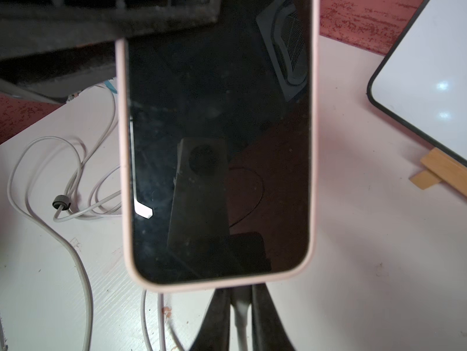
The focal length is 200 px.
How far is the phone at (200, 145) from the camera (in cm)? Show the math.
Physical size ≈ 7.2 cm
Opposite edges: (120, 148), (316, 142)
Size in pixels = √((316 - 120)² + (148 - 142)²) = 196 px
Distance = focal length · physical size / size in pixels = 200 · 7.2 / 196 = 7.3 cm
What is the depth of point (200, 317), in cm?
21.8
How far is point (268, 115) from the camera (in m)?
0.074
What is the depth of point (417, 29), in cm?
22.1
